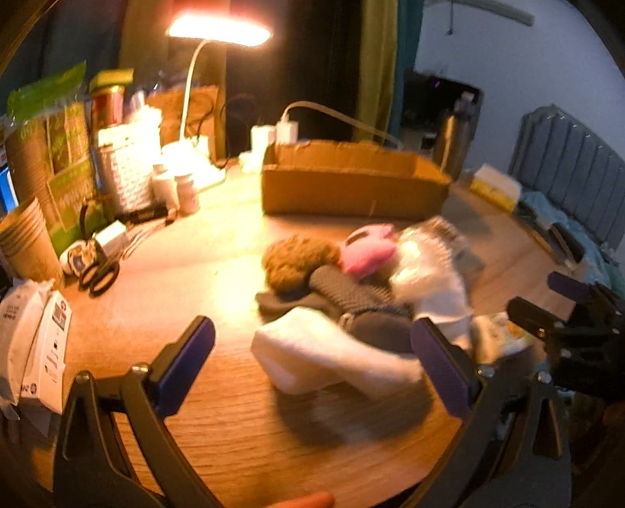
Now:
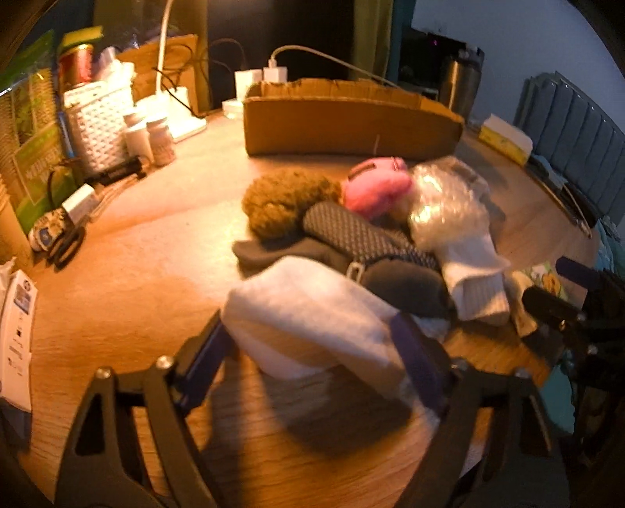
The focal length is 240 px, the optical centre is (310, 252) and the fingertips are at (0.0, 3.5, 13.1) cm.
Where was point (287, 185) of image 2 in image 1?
[298, 250]
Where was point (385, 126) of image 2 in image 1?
[381, 192]
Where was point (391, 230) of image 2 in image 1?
[377, 288]
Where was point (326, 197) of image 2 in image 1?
[328, 261]
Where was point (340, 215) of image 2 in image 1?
[337, 278]
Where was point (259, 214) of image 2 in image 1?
[276, 273]
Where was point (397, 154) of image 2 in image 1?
[391, 215]
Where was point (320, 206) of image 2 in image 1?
[322, 270]
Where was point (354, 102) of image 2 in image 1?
[353, 174]
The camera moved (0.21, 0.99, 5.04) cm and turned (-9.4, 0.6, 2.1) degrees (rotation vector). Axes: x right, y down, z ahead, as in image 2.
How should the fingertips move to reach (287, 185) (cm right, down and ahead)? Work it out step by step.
In image 1: (298, 250)
Lens distortion: too large to triangulate
Depth by eye ≈ 15.8 cm
Right of the camera ≈ -1.6 cm
Down from the camera ≈ -4.6 cm
From the fingertips = (right, down, depth) - fingertips = (-1.6, -4.6, 15.8) - (0.0, 3.5, 13.1) = (-1.6, -8.1, 2.7) cm
Between the fingers? no
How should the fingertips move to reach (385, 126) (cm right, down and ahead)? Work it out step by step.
In image 1: (381, 192)
Lens distortion: too large to triangulate
Depth by eye ≈ 21.9 cm
Right of the camera ≈ 7.9 cm
Down from the camera ≈ -13.4 cm
From the fingertips = (right, down, depth) - fingertips = (7.9, -13.4, 21.9) - (0.0, 3.5, 13.1) = (7.9, -16.9, 8.8) cm
Between the fingers? no
